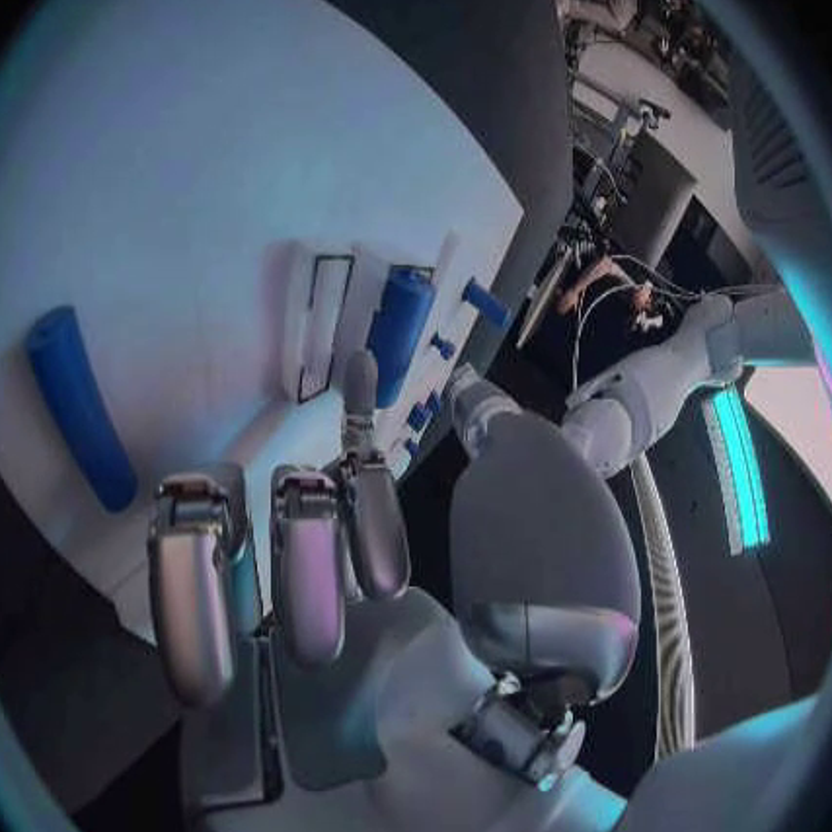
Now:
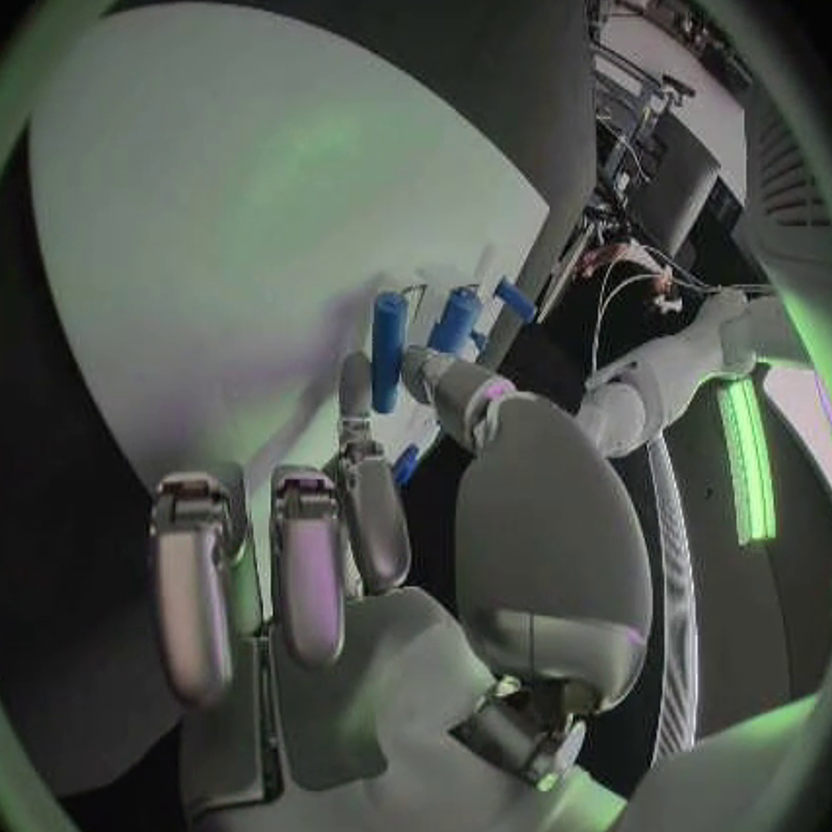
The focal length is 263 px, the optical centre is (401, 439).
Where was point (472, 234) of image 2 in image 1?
[427, 213]
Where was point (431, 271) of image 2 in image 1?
[372, 251]
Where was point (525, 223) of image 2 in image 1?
[500, 223]
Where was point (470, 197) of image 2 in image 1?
[420, 163]
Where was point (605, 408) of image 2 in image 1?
[588, 426]
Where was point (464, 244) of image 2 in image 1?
[417, 224]
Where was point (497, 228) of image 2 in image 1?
[461, 215]
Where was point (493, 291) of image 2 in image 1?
[461, 291]
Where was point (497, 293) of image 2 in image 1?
[467, 296]
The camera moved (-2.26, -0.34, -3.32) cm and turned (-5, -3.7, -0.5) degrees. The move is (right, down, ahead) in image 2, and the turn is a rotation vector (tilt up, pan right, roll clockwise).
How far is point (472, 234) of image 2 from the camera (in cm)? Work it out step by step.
In image 1: (427, 213)
Lens distortion: too large to triangulate
Estimated depth ≈ 14.5 cm
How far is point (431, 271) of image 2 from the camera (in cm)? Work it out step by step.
In image 1: (372, 251)
Lens distortion: too large to triangulate
Estimated depth ≈ 13.7 cm
